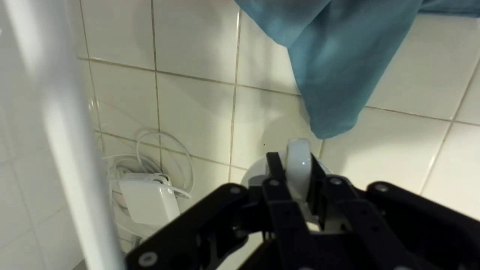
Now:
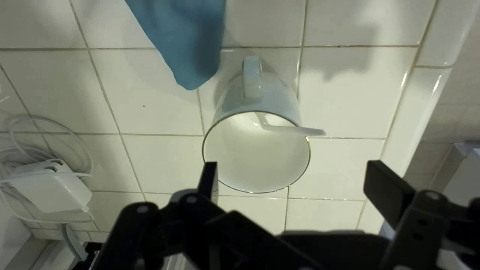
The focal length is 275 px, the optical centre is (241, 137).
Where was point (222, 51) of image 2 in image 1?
[363, 108]
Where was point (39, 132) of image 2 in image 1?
[159, 147]
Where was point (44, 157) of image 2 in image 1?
[152, 170]
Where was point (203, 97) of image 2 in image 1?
[326, 149]
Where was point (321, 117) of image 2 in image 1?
[453, 199]
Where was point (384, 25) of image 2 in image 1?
out of view
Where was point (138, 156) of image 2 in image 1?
hidden
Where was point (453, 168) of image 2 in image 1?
out of view
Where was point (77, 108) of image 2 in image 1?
[201, 133]
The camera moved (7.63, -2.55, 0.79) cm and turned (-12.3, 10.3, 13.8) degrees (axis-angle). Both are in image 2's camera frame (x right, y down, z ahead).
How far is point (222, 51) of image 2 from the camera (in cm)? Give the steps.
Match in image 1: (363, 108)
Lens distortion: small
Without the rotation = (363, 108) rotated by (12.3, -10.3, -13.8) degrees = (296, 27)
Parallax in x = 296 − 222 = 74 px
Pixels from centre = 296 − 241 = 55 px
Depth = (focal length × move right − pixels from centre × move ahead) ÷ parallax = (275 × 7.63 − 55 × 0.79) ÷ 74 = (2098.25 − 43.45) ÷ 74 = 2054.8 ÷ 74 = 27.8 cm
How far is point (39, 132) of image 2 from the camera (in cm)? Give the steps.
Match in image 1: (159, 147)
Lens distortion: small
Without the rotation = (159, 147) rotated by (12.3, -10.3, -13.8) degrees = (99, 114)
Parallax in x = 99 − 39 = 60 px
Pixels from centre = 99 − 241 = -142 px
Depth = (focal length × move right − pixels from centre × move ahead) ÷ parallax = (275 × 7.63 − (-142) × 0.79) ÷ 60 = (2098.25 − (-112.18)) ÷ 60 = 2210.43 ÷ 60 = 36.8 cm
